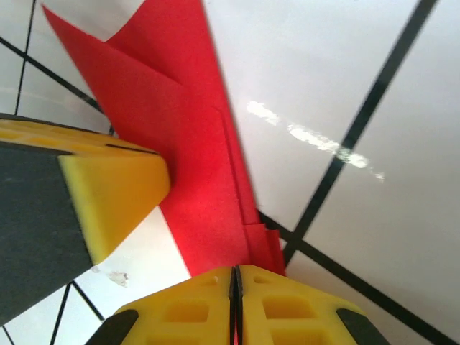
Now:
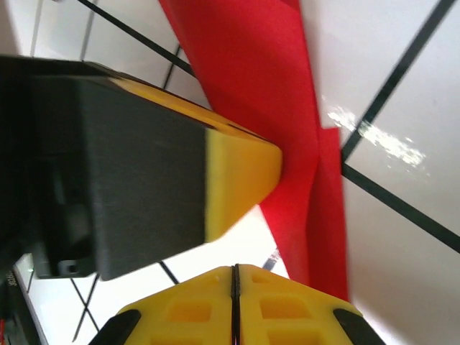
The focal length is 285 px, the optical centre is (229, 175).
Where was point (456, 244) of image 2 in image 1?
[426, 332]
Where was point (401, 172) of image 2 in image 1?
[361, 252]
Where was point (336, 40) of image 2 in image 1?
[281, 108]
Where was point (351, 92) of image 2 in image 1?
[302, 164]
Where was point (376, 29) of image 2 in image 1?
[321, 99]
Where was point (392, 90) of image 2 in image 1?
[343, 165]
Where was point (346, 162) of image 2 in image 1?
[304, 239]
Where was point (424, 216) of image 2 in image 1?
[390, 301]
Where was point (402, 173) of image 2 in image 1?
[363, 253]
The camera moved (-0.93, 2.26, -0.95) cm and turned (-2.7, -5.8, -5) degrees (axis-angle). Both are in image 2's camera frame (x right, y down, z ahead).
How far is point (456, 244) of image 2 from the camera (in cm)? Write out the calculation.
In image 1: (426, 332)
Lens distortion: small
With the camera's turn undone = (426, 332) rotated by (2.7, 5.8, 5) degrees = (451, 345)
Disparity in y = 345 - 244 = 101 px
Pixels from centre = 345 - 175 = 170 px
Depth = (focal length · move down - pixels from centre · move ahead) / disparity = (285 · 2.26 - 170 · (-0.95)) / 101 = (644.1 - (-161.5)) / 101 = 805.6 / 101 = 8.0 cm
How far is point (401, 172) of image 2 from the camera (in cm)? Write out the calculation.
In image 1: (361, 252)
Lens distortion: small
With the camera's turn undone = (361, 252) rotated by (2.7, 5.8, 5) degrees = (389, 254)
Disparity in y = 254 - 172 = 82 px
Pixels from centre = 254 - 175 = 79 px
Depth = (focal length · move down - pixels from centre · move ahead) / disparity = (285 · 2.26 - 79 · (-0.95)) / 82 = (644.1 - (-75.05)) / 82 = 719.15 / 82 = 8.8 cm
